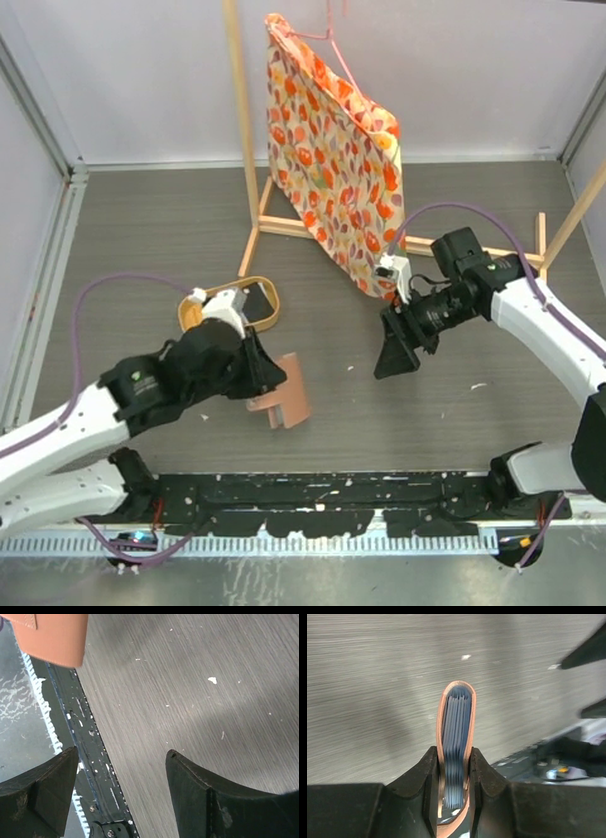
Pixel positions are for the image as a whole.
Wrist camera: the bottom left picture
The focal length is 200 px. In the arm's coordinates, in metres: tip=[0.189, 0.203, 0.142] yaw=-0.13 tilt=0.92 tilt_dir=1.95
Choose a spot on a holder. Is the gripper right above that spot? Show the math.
Holder: at (53, 637)
Spot straight below the gripper: (178, 733)
Offset right in the image ~ -0.090 m
Offset up in the image ~ 0.102 m
Image right, in the arm's axes = (cos(yaw), sin(yaw)) = (cos(-0.13), sin(-0.13)) = (0.992, -0.130)
Image up, in the arm's axes = (-sin(yaw), cos(yaw)) = (0.130, 0.992)
Move = offset right * image right + offset up * image up = -0.090 * (0.992, -0.130) + 0.102 * (0.130, 0.992) = (-0.076, 0.113) m
Target = tip + move = (0.189, 0.203) + (-0.076, 0.113) = (0.113, 0.316) m
Distance to move = sqrt((-0.076)**2 + 0.113**2) = 0.136 m
Lined up (within 0.02 m)? 0.136 >= 0.02, so no
